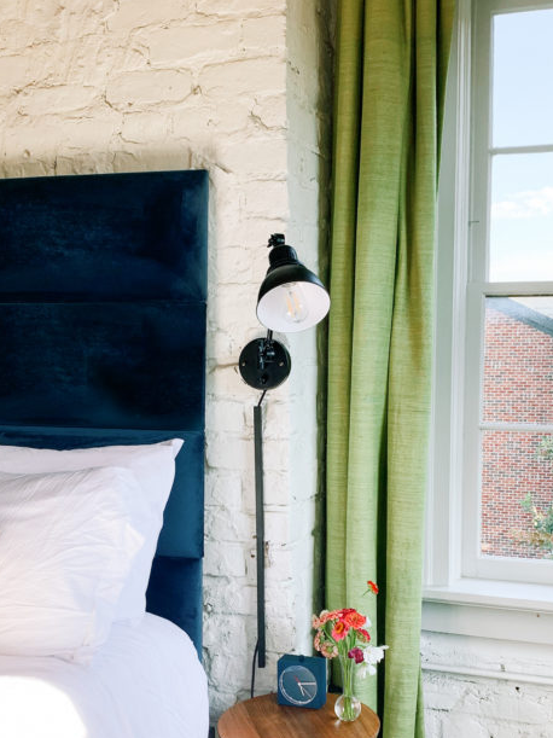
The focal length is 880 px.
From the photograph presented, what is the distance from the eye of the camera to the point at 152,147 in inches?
94.0

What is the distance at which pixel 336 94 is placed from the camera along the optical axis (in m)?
2.44

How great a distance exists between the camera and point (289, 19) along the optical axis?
88.6 inches

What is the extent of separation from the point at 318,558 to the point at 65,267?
1.04m

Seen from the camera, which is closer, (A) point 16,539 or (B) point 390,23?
(A) point 16,539

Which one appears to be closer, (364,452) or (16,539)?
(16,539)

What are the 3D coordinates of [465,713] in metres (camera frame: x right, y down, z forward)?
(0.55, 1.00, 2.46)

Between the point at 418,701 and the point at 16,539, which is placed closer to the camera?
the point at 16,539

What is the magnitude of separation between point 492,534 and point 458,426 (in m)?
0.36

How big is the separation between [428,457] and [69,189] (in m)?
1.18

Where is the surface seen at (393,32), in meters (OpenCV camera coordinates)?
(0.30, -0.85, 2.32)

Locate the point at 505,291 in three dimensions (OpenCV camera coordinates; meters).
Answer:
(0.67, -0.22, 2.57)

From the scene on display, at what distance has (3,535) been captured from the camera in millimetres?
1939

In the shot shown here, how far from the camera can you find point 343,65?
2.36m

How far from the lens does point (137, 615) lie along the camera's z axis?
214 centimetres

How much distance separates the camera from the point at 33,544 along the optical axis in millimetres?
1920

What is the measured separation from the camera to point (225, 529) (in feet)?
7.52

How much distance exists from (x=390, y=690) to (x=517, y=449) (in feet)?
2.61

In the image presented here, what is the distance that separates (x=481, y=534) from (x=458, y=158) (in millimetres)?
1088

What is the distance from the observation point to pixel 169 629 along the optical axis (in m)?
2.15

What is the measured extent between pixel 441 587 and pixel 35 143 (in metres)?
1.68
